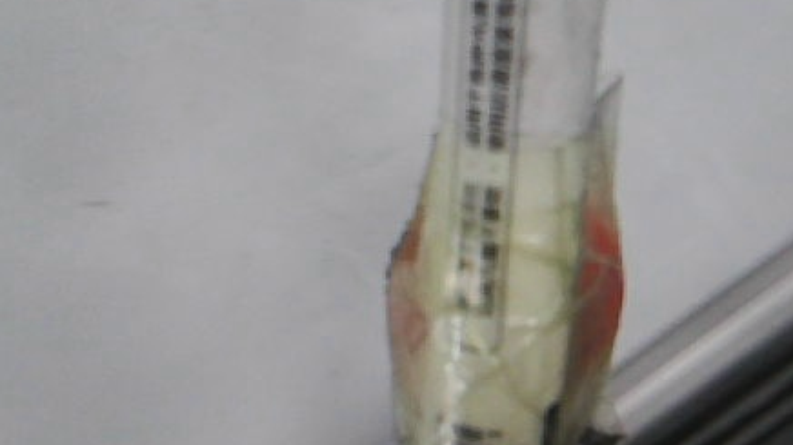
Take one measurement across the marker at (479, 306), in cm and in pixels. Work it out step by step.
Real size ≈ 2.5 cm
Edge pixels: (388, 306), (621, 306)
Size in the image = 621 - 388 = 233 px
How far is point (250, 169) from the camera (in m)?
0.17
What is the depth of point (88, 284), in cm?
17.3
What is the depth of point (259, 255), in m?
0.18
